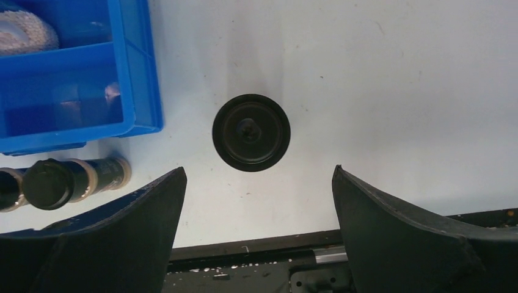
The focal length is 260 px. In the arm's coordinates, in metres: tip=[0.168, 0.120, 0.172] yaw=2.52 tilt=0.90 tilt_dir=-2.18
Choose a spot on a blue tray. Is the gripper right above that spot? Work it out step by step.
Blue tray: pixel (65, 109)
Going straight down, the gripper lands at: (260, 168)
Error right in the picture ~ -0.233 m
Error up in the picture ~ 0.062 m
Picture right, in the arm's axes = (cos(yaw), sin(yaw)) = (cos(2.52), sin(2.52)) = (-0.813, 0.582)
Picture up, in the arm's axes = (-sin(yaw), cos(yaw)) = (-0.582, -0.813)
Move = error right * picture right + error up * picture up = -0.233 * (-0.813, 0.582) + 0.062 * (-0.582, -0.813) = (0.153, -0.186) m
Target = tip + move = (0.168, 0.120) + (0.153, -0.186) = (0.321, -0.066) m
Length of the move = sqrt(0.153**2 + (-0.186)**2) = 0.241 m
Lined up (within 0.02 m)? 0.241 >= 0.02, so no
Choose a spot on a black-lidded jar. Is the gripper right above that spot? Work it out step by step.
Black-lidded jar: pixel (60, 182)
Going straight down, the gripper lands at: (260, 168)
Error right in the picture ~ -0.162 m
Error up in the picture ~ -0.012 m
Picture right, in the arm's axes = (cos(yaw), sin(yaw)) = (cos(2.52), sin(2.52)) = (-0.813, 0.582)
Picture up, in the arm's axes = (-sin(yaw), cos(yaw)) = (-0.582, -0.813)
Move = error right * picture right + error up * picture up = -0.162 * (-0.813, 0.582) + (-0.012) * (-0.582, -0.813) = (0.139, -0.085) m
Target = tip + move = (0.168, 0.120) + (0.139, -0.085) = (0.307, 0.035) m
Length of the move = sqrt(0.139**2 + (-0.085)**2) = 0.163 m
Lined up (within 0.02 m)? 0.163 >= 0.02, so no
